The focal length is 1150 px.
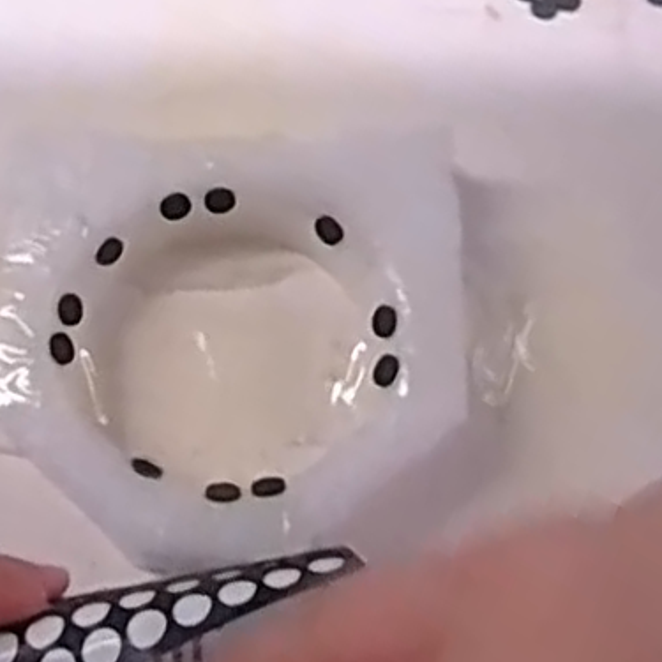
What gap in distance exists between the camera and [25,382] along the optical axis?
0.346 m

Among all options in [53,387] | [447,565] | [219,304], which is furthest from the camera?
[219,304]

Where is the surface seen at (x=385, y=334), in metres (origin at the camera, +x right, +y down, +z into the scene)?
(0.017, 0.001, 0.367)

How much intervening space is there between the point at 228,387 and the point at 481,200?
0.377 ft

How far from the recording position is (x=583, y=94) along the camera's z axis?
0.438 meters

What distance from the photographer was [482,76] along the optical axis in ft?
1.435

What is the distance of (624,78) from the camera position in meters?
0.443

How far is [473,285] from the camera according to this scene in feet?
1.333

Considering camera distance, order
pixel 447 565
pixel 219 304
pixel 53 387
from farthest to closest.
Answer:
pixel 219 304
pixel 53 387
pixel 447 565

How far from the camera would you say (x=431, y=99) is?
0.429m

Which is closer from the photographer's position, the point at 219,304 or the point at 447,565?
the point at 447,565

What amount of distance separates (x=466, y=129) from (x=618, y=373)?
104mm

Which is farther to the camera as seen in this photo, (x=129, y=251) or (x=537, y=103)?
(x=537, y=103)

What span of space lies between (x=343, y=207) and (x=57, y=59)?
134mm

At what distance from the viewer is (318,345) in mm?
390

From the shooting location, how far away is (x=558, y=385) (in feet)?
1.299

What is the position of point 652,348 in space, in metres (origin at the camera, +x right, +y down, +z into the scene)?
(0.110, 0.005, 0.405)

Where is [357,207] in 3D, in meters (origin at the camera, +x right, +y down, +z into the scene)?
(0.009, -0.041, 0.378)

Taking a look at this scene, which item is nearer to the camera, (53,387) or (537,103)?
(53,387)

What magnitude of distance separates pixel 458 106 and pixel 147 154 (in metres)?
0.128

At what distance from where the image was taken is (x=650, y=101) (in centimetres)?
43.9

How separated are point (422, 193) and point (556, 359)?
7.5 cm

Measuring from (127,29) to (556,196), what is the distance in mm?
176
